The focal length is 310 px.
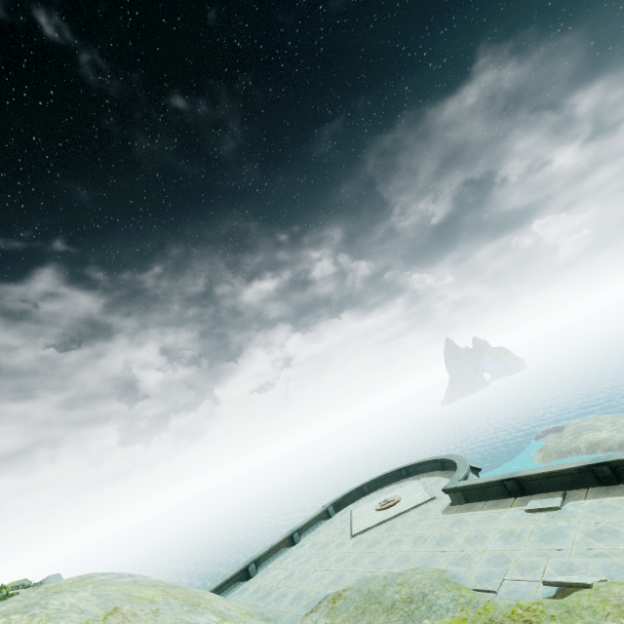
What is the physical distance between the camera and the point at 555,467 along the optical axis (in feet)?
45.0

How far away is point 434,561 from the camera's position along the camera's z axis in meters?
12.6

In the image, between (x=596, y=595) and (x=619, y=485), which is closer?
(x=596, y=595)

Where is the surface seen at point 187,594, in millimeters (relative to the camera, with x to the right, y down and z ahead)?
(-5535, 12567, 13891)

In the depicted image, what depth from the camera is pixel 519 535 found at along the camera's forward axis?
38.5ft

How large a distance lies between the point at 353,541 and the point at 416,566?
6.51m

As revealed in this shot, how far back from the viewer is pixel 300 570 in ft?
57.7

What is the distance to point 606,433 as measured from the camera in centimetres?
4231

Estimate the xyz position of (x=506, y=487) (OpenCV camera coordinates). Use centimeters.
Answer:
(938, 844, 1505)

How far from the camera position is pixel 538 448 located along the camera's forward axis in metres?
51.0

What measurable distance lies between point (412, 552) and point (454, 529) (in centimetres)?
219

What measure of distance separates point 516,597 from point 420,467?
17.7 meters

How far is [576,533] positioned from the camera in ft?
34.3

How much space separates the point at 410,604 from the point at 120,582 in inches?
504

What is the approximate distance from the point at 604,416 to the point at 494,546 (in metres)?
53.4

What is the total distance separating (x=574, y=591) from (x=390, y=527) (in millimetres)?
11642

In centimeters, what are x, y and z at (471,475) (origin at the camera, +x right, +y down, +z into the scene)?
(984, 1008, 1925)

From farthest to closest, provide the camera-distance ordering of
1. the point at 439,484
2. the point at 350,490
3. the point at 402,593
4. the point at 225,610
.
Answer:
the point at 350,490 > the point at 439,484 > the point at 225,610 > the point at 402,593

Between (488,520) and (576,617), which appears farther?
(488,520)

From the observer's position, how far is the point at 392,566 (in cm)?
1362

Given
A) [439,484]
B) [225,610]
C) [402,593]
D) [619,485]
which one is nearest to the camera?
[402,593]

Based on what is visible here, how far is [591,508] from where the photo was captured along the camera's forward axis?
448 inches

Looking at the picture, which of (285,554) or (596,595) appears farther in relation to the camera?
(285,554)
